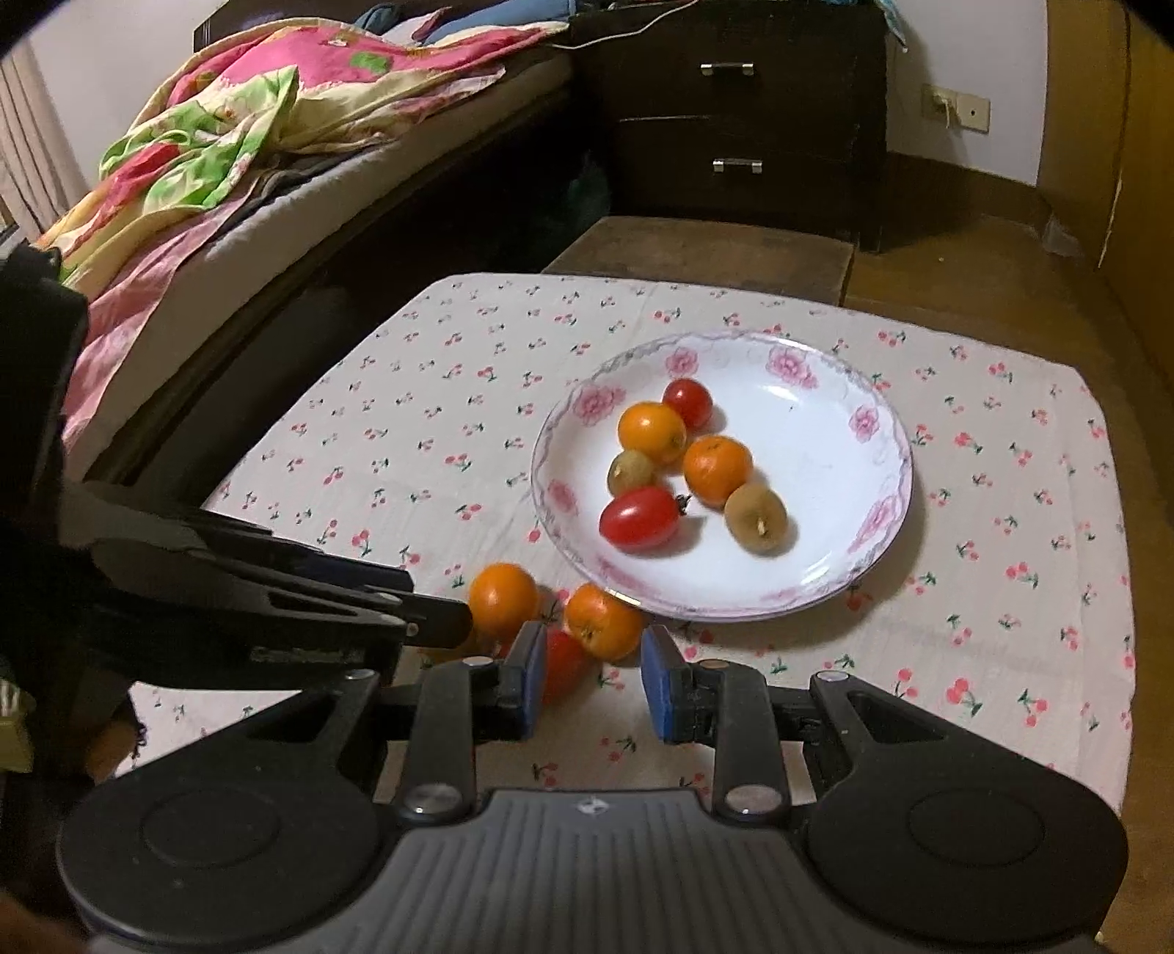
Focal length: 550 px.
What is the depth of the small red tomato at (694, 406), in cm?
29.1
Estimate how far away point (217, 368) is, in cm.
38.1
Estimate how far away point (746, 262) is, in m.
0.440
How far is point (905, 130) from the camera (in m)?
0.902
